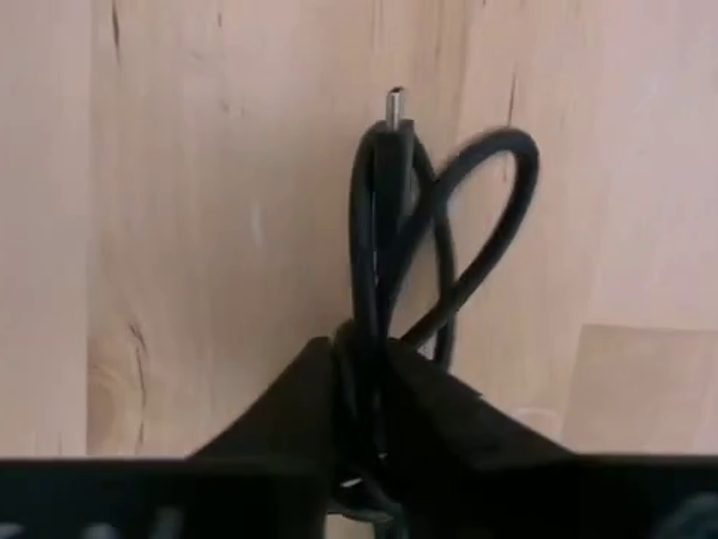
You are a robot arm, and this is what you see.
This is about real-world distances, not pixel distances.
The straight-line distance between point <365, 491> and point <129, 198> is 9 centimetres.
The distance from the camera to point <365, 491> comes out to 10 centimetres.
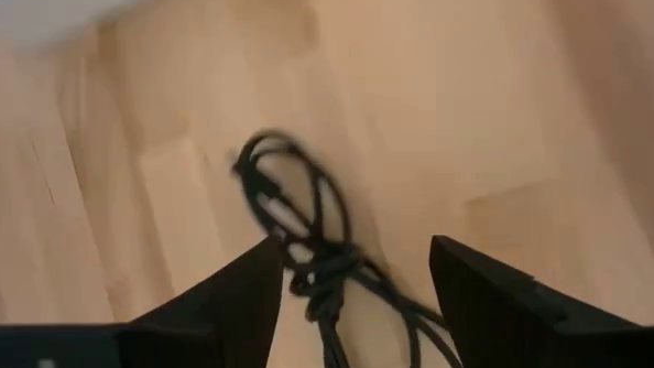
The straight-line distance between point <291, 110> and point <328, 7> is 6 centimetres.
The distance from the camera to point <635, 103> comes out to 16 centimetres.
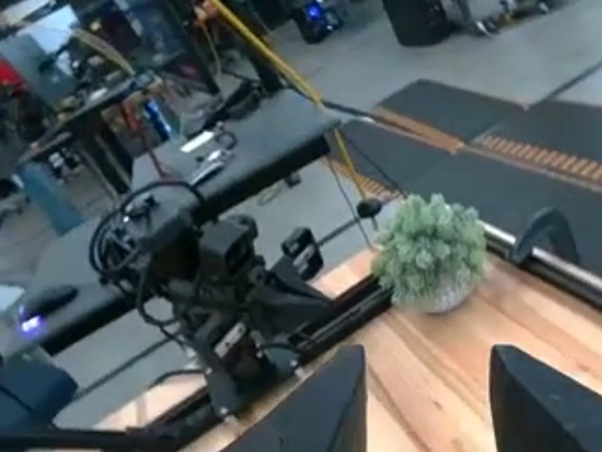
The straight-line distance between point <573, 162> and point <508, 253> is 193 centimetres.
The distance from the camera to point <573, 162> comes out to 246 centimetres.
